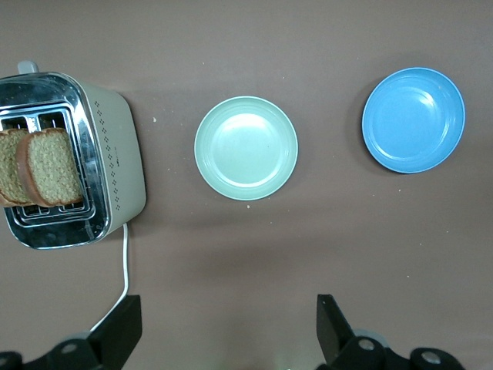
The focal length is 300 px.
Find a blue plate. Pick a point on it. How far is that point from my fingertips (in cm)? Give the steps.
Where the fingertips would meet: at (230, 301), depth ≈ 16.4 cm
Blue plate: at (414, 111), depth ≈ 57.7 cm
Ahead = object depth − fingertip depth = 57.7 − 16.4 = 41.3 cm
Right of the fingertips ≈ 33.3 cm
Down from the fingertips ≈ -21.2 cm
Total distance = √(ahead² + right² + down²) = √(41.3² + 33.3² + (-21.2)²) = 57.1 cm
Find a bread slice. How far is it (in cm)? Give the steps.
Pixel: (47, 169)
Edges: (37, 132), (56, 205)
Apparent span = √((56 − 37)² + (205 − 132)²) = 75 px
Actual span ≈ 10.0 cm
Depth = focal length × actual span / apparent span = 300 × 10.0 / 75 = 40.0 cm
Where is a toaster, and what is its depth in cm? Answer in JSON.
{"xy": [38, 100], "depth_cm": 40.4}
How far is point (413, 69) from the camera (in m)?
0.56
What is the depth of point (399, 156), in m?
0.59
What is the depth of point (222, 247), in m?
0.63
